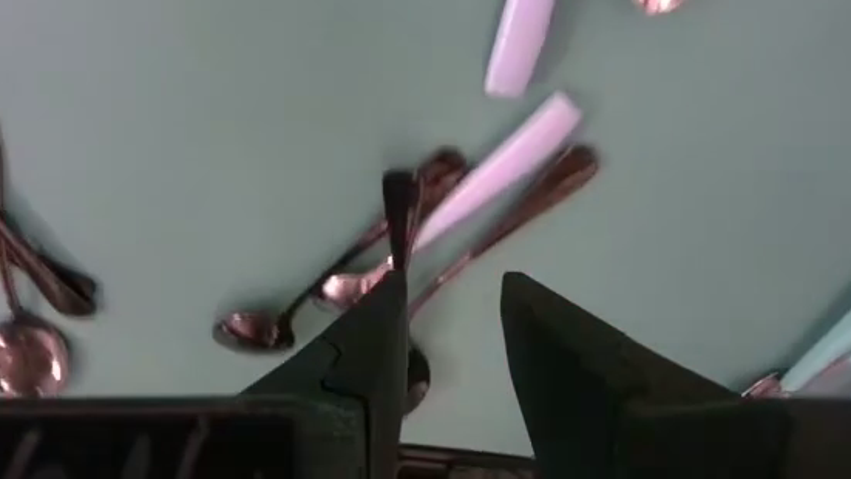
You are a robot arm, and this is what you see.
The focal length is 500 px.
My fingers reach the light blue handle @ (850, 328) once I move 23.1 cm to the right, 10.1 cm down and 13.8 cm forward.
